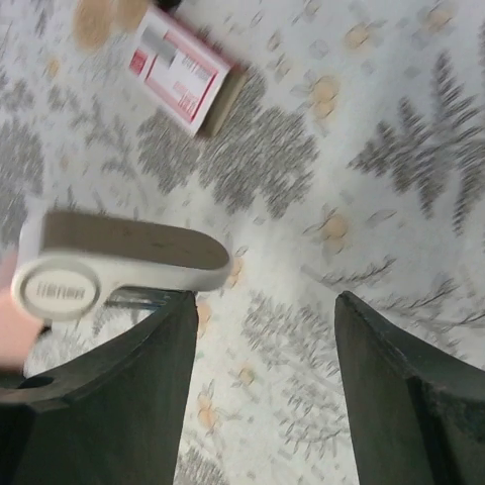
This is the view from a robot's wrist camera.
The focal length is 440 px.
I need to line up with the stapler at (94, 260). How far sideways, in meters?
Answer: Left by 0.047 m.
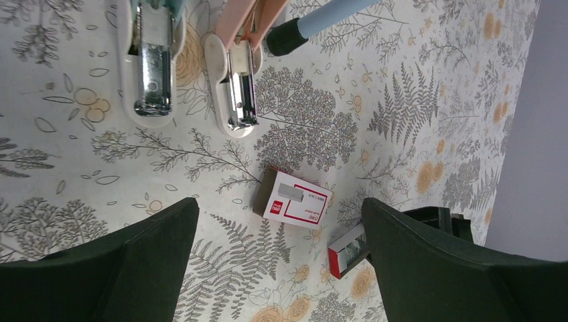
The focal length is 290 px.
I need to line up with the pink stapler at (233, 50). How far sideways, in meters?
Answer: Left by 0.029 m.
